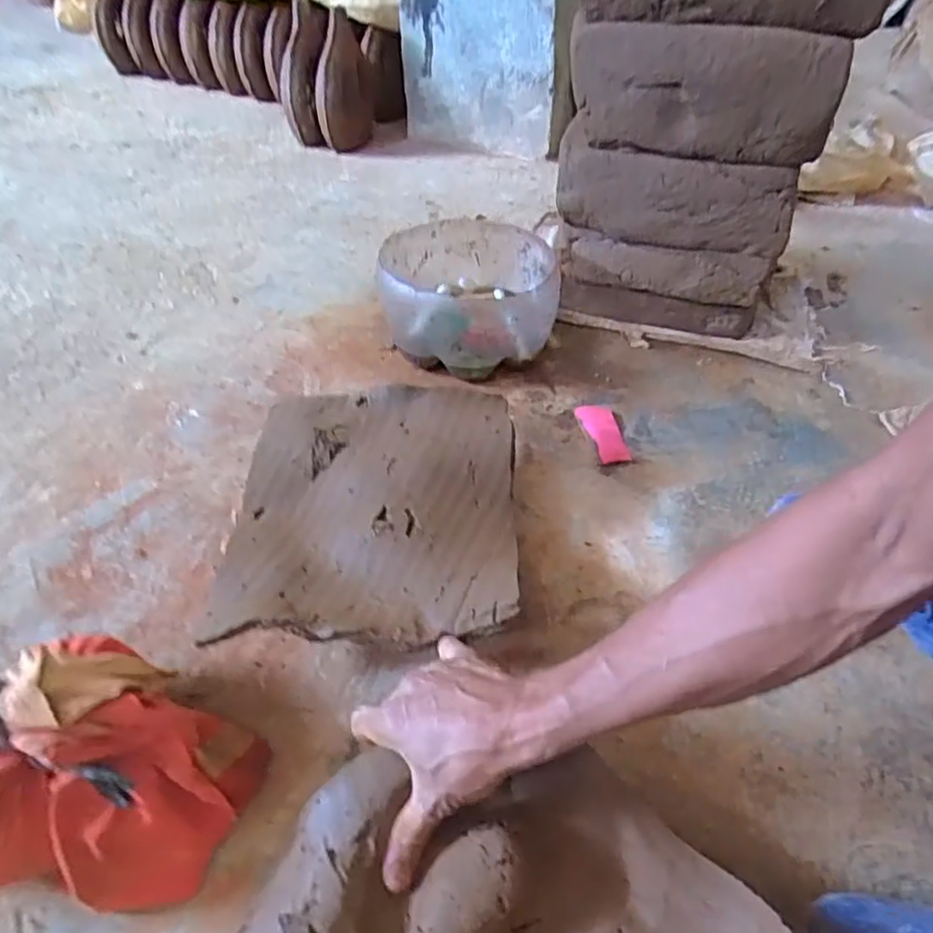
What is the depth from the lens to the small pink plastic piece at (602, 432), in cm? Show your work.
Opposite edges: (589, 404), (622, 464)
Actual span across the line of sight ≈ 8.5 cm
Span in the image = √((622 − 589)² + (464 − 404)²) = 68 px
Focal length ≈ 630 px
Depth = focal length × actual span / span in the image = 630 × 8.5 / 68 = 78.8 cm
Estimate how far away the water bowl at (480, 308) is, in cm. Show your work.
Opposite edges: (376, 290), (561, 290)
Actual span across the line of sight ≈ 25.6 cm
Span in the image = 561 − 376 = 185 px
Depth = focal length × actual span / span in the image = 630 × 25.6 / 185 = 87.2 cm
